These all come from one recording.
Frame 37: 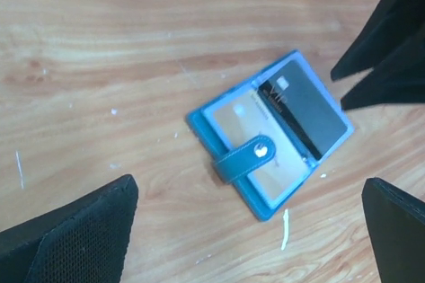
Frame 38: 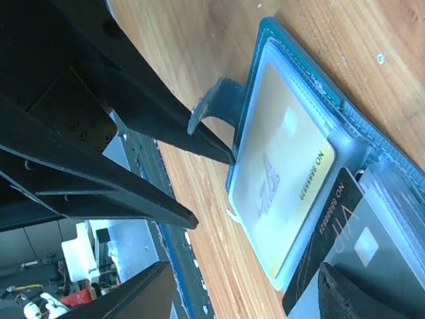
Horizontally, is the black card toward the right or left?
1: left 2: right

2

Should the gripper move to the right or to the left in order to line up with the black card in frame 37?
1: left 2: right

2

